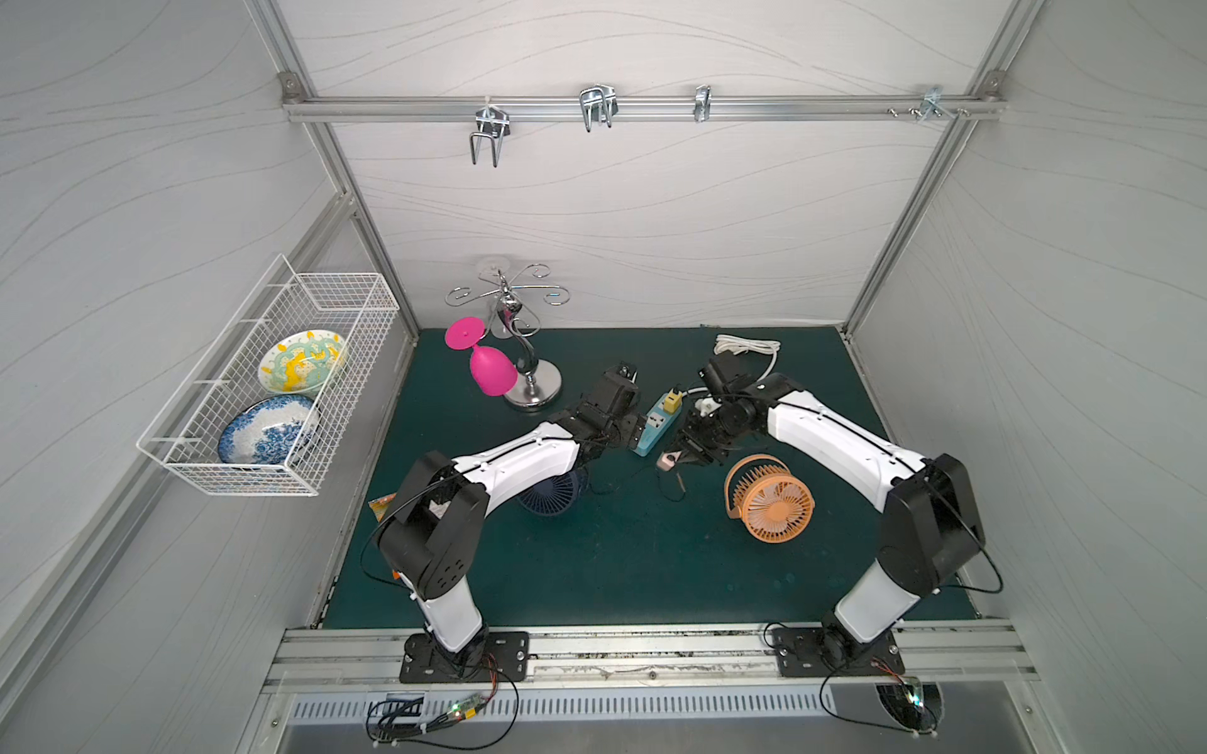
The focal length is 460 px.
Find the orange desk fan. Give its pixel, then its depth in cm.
(774, 504), 82.3 cm
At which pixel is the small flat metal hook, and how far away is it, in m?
(701, 109), 0.800 m
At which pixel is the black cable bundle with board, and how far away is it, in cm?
(395, 722), 70.0 cm
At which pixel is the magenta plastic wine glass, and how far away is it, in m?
(493, 372), 0.927 m
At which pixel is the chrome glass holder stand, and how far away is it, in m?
(538, 382), 1.119 m
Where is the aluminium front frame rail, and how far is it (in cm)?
(310, 661), 76.0 cm
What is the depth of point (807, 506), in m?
0.833
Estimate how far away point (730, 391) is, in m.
0.691
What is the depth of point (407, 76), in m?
0.810
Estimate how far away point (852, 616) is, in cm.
63.1
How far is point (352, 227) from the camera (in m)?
0.995
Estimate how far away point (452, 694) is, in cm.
71.9
